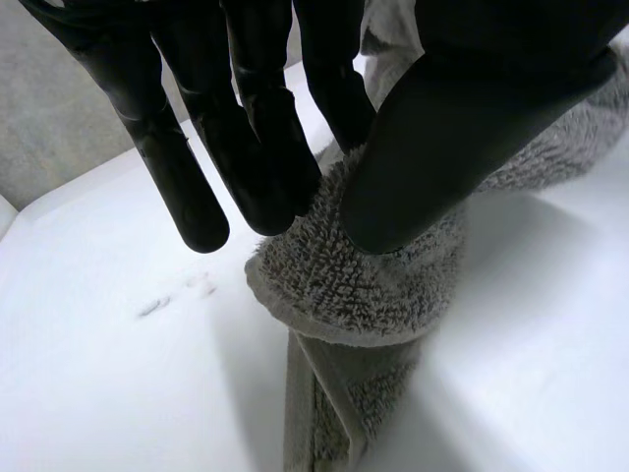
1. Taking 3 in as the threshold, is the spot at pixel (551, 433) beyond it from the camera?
yes
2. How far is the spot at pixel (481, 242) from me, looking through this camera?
approx. 23.7 cm
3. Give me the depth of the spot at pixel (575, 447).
approx. 14.6 cm
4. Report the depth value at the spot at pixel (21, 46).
approx. 63.4 cm
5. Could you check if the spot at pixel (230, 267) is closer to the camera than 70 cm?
yes
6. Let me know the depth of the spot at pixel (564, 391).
approx. 16.2 cm
